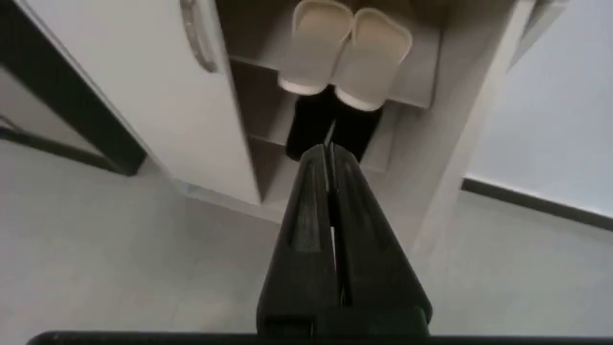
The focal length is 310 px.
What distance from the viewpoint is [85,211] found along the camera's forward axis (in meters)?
1.008

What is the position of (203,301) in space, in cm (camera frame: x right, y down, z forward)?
(-28.8, 37.4, 89.9)

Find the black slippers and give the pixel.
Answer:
(330, 129)

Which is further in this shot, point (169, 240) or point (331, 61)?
point (169, 240)

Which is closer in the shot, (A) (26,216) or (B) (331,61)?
(B) (331,61)

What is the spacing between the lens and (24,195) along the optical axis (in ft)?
3.387

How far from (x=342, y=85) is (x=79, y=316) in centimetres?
97.8

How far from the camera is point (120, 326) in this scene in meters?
0.866

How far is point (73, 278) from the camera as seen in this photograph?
0.924 m

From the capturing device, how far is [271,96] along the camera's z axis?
753mm

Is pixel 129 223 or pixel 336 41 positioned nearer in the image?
pixel 336 41

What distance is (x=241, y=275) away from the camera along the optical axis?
0.924 metres

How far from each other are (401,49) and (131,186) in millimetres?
957

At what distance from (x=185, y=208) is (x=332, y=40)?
2.485ft

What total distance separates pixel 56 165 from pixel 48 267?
0.346m

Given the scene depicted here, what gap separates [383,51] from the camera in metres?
0.450

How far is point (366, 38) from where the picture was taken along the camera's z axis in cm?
45.5

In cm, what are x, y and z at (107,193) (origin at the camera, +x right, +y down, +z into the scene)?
(-64.6, 7.1, 102.9)
